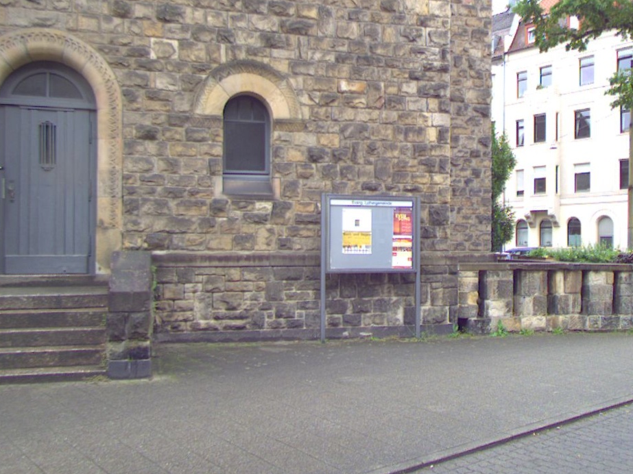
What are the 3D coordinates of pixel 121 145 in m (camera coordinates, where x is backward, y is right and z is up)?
(-9.21, -2.55, 1.16)

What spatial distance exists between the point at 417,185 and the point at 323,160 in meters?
1.48

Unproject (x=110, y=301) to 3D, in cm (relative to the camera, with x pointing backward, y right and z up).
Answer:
(-691, -203, -62)

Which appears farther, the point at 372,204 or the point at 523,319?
the point at 523,319

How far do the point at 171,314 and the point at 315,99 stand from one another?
137 inches

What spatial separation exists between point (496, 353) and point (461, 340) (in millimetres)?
1058

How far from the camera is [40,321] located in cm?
756

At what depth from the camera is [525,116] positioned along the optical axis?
4891cm

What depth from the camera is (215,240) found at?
9.44 m

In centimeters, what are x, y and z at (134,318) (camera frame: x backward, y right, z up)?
(-692, -180, -79)

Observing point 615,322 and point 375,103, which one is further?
point 615,322

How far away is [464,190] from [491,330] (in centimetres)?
420

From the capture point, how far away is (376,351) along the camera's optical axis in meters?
8.58

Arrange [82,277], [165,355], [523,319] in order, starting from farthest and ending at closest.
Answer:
[523,319] > [82,277] > [165,355]

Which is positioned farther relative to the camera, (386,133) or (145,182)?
(386,133)

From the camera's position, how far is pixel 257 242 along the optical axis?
9.54 meters

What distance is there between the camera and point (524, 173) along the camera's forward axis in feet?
163

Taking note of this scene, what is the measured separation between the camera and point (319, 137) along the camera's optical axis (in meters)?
9.78

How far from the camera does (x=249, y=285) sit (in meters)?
9.41

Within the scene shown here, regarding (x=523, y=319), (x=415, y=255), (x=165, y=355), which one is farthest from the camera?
(x=523, y=319)

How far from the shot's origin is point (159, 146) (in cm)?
927

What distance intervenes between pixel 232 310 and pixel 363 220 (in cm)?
217

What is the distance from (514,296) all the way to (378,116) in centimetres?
346
